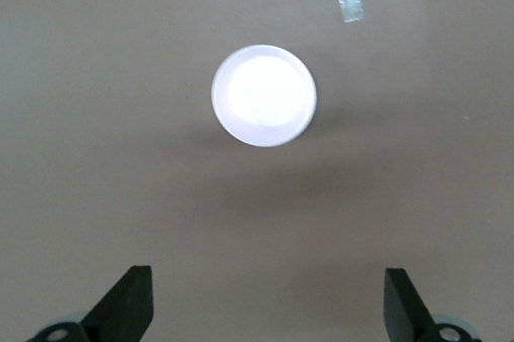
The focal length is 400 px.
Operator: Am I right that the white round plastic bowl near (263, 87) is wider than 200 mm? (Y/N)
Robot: N
